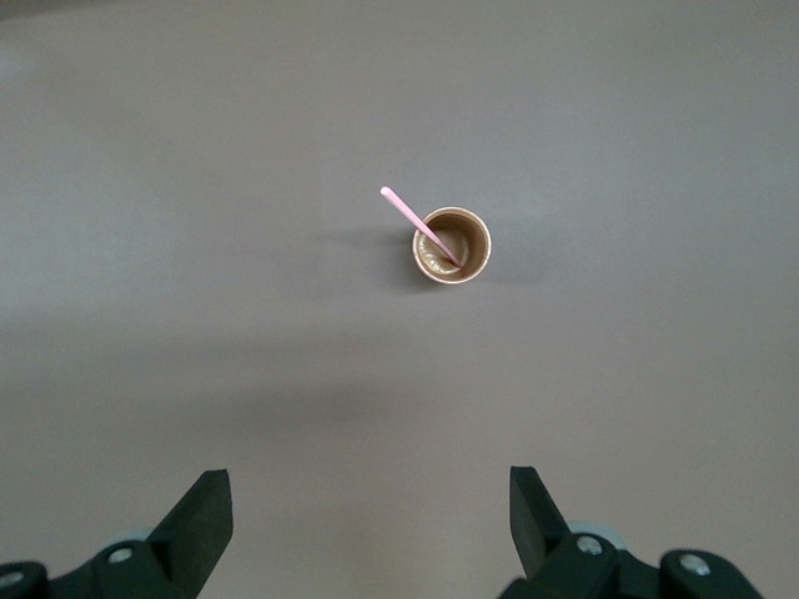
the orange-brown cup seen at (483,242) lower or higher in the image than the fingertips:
higher
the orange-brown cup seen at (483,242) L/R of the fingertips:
right
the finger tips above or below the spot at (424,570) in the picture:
above
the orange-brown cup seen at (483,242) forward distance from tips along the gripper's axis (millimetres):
373
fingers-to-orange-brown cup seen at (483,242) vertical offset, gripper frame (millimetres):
up 81
